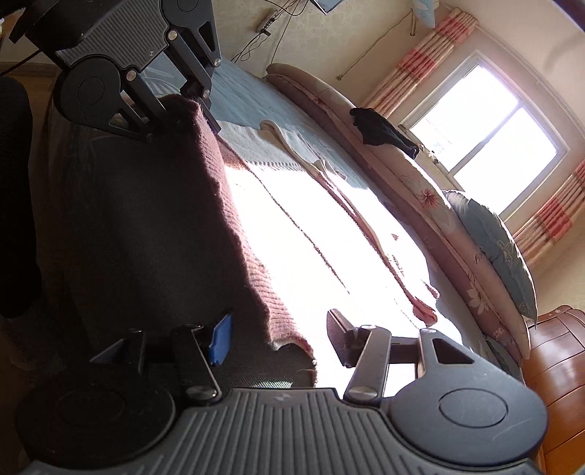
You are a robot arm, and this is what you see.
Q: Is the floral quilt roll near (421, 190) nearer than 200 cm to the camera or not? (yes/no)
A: yes
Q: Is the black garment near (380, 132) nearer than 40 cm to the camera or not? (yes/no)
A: no
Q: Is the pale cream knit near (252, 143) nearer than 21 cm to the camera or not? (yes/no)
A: no
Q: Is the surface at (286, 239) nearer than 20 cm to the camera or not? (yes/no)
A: no
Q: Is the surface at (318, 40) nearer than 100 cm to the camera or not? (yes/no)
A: no
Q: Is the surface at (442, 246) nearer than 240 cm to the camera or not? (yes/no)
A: yes
